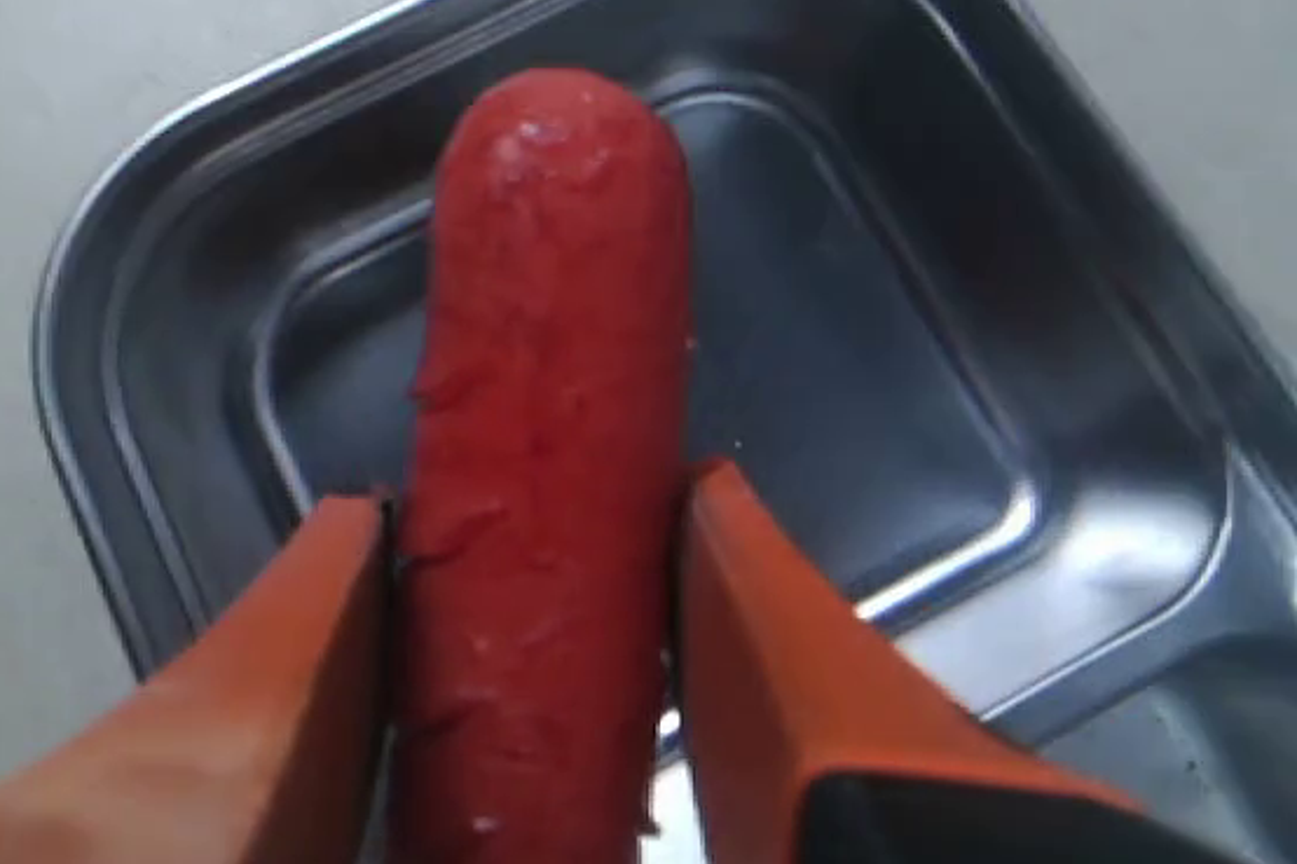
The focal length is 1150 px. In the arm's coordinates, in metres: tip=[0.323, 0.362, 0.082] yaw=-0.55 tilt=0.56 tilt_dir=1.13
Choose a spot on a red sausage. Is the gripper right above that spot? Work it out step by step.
Red sausage: at (544, 455)
Spot straight below the gripper: (565, 539)
Error right in the picture ≈ 0.001 m
Error up in the picture ≈ 0.011 m
Picture right, in the arm's axes = (cos(yaw), sin(yaw)) = (cos(-0.55), sin(-0.55)) = (0.853, -0.523)
Picture up, in the arm's axes = (-sin(yaw), cos(yaw)) = (0.523, 0.853)
Move = error right · picture right + error up · picture up = 0.001 · (0.853, -0.523) + 0.011 · (0.523, 0.853) = (0.007, 0.009) m
Target = tip + move = (0.323, 0.362) + (0.007, 0.009) = (0.330, 0.371) m
Length of the move = √(0.007² + 0.009²) = 0.011 m
Lined up (within 0.02 m)? 0.011 < 0.02, so yes
